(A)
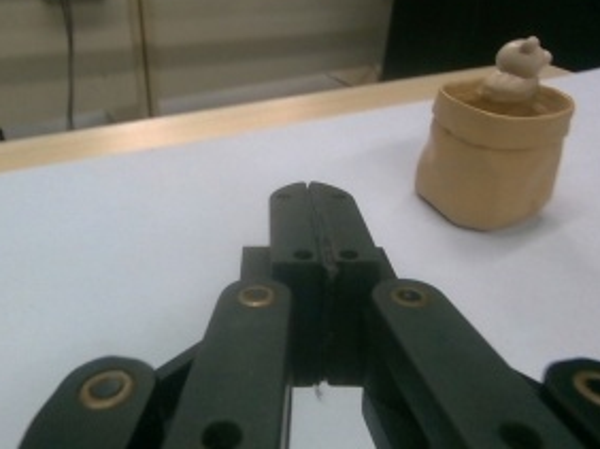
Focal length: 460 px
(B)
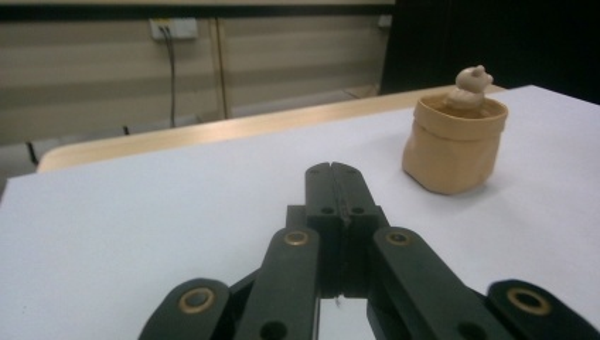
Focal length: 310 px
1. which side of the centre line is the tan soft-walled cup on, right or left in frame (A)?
Right
